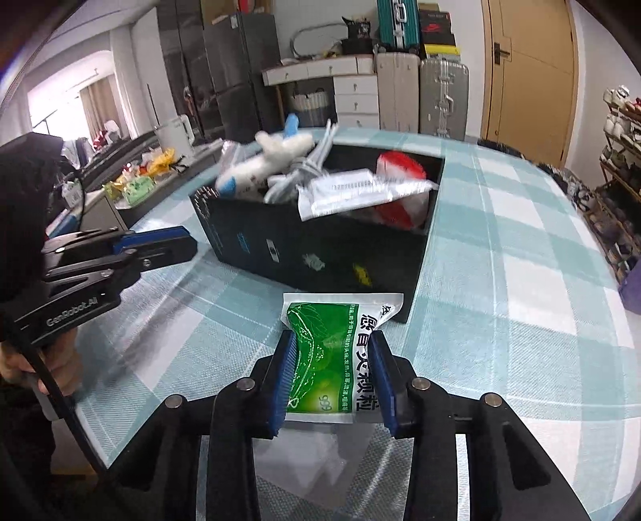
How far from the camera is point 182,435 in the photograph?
0.181 ft

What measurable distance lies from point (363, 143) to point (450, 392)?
0.444 meters

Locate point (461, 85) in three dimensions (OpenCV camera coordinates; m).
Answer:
(0.861, -1.289, 1.091)

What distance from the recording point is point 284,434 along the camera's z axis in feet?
0.374

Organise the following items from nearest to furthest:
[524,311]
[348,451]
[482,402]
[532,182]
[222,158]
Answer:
1. [482,402]
2. [348,451]
3. [524,311]
4. [222,158]
5. [532,182]

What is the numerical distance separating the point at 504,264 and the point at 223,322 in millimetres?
242

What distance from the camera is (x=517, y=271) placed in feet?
0.578

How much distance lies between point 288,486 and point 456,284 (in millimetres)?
179

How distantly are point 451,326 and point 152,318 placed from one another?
0.801ft

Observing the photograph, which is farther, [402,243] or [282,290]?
[282,290]

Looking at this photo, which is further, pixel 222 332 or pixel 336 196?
pixel 222 332

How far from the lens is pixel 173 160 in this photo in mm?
746

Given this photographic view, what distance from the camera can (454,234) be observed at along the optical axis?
0.215 metres

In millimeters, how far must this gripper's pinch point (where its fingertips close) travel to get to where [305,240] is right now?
62

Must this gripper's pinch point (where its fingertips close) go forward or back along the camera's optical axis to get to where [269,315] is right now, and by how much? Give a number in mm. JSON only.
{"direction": "forward", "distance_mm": 42}

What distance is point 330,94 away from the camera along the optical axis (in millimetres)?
1641

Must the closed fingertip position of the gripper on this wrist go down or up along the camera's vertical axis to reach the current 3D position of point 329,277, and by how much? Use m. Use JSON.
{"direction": "up", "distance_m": 0.037}

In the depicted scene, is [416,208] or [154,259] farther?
[416,208]

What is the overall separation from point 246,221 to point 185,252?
0.048 m

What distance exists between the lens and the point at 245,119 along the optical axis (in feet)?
6.165

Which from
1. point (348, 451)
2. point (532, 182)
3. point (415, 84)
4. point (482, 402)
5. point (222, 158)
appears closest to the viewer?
point (482, 402)

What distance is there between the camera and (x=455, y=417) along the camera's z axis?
0.066m

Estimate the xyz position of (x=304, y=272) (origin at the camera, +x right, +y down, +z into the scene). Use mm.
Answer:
(-19, -3, 167)

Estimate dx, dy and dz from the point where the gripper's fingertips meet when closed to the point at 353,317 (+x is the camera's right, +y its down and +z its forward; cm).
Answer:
(1.0, -1.5, 0.1)

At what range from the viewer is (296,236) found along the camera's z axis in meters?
0.144

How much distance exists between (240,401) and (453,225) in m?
0.238

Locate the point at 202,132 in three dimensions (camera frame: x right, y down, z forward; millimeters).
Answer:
(-1582, -1777, 2303)
